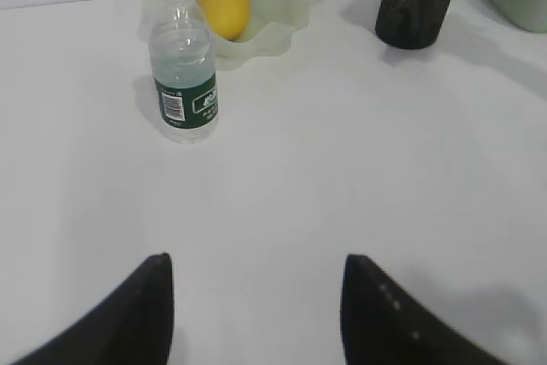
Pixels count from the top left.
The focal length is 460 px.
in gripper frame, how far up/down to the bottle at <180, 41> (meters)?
Up 0.031 m
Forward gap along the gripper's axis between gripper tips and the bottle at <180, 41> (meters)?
About 0.306 m
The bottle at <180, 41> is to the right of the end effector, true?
No
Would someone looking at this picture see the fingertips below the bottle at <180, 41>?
Yes
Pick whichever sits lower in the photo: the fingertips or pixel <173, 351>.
Pixel <173, 351>
